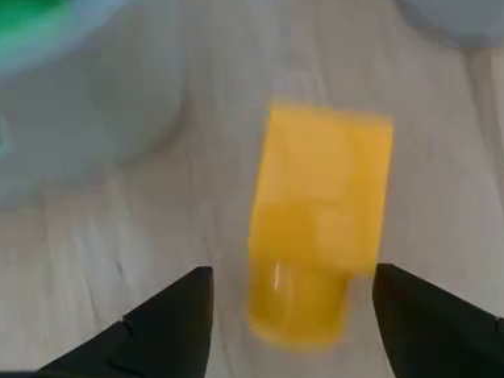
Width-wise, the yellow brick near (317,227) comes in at 3.0 cm.
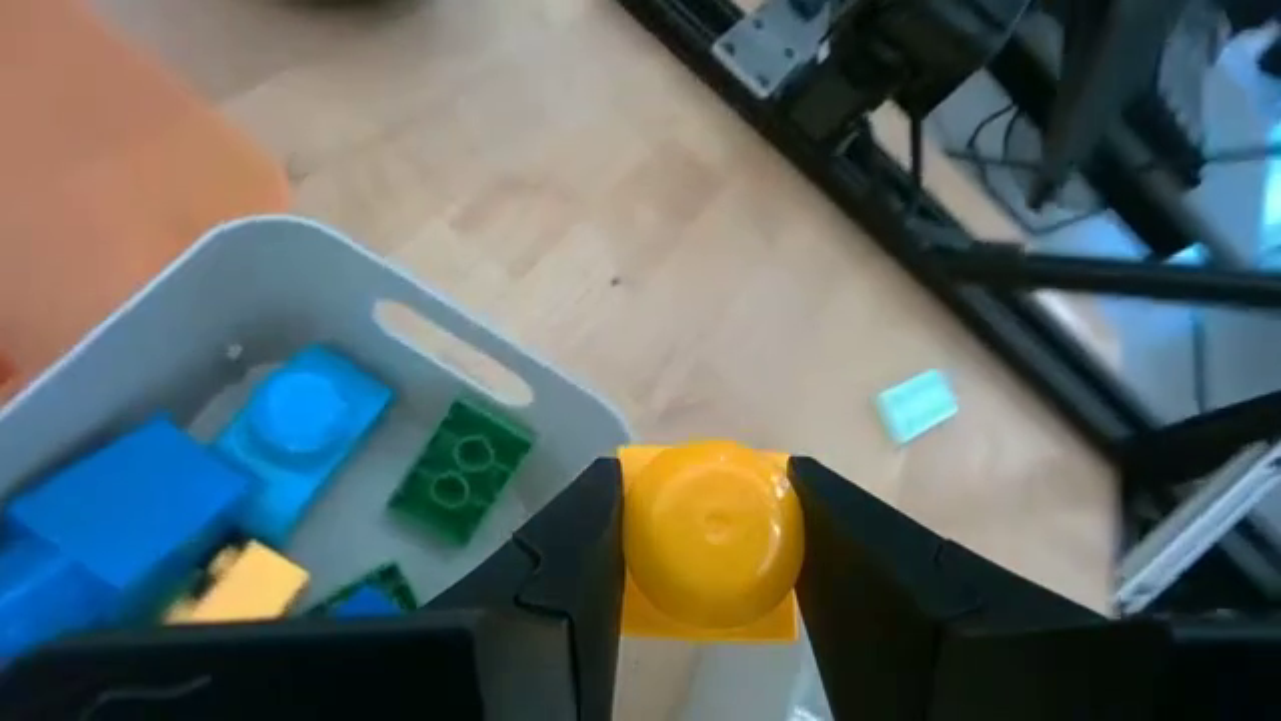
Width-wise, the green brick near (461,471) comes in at 2.9 cm.
